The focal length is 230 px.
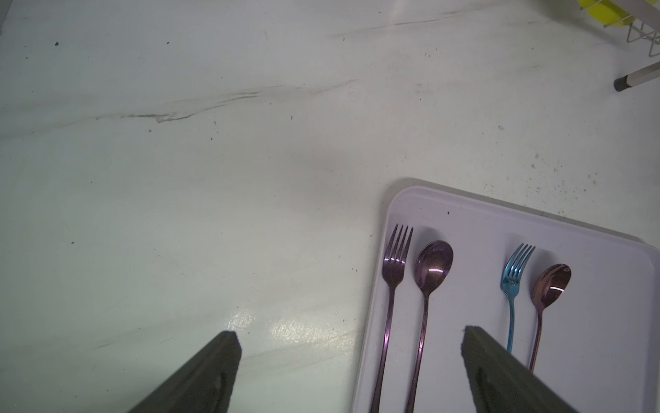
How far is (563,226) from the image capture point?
0.284m

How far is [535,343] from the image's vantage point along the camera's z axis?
27.0 cm

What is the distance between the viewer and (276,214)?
0.228 meters

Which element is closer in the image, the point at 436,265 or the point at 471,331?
the point at 471,331

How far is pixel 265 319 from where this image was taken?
0.223m

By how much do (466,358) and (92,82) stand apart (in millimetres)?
331

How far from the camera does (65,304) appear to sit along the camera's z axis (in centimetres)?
19.6

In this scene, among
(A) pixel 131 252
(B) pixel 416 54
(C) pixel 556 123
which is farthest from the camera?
(C) pixel 556 123

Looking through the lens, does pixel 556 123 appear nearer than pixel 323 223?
No

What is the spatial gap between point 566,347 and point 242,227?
39.7 centimetres

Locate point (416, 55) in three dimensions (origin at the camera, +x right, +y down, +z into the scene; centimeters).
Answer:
(9.2, -15.8, 26.0)

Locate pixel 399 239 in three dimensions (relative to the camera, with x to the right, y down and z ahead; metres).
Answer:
(0.070, 0.033, 0.246)

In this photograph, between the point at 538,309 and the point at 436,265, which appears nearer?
the point at 436,265

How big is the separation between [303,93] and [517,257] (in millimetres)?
296

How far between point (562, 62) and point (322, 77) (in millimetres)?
310

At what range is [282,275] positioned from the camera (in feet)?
0.744

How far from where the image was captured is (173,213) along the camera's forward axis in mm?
213

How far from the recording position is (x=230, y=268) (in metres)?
0.219

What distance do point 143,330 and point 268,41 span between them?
0.280 meters

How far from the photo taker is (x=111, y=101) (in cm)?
20.7

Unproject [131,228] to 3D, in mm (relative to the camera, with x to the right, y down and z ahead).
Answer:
(-182, 19, 207)

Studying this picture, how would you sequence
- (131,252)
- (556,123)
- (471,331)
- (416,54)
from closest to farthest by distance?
(471,331), (131,252), (416,54), (556,123)

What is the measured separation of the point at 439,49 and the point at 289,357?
0.350 meters
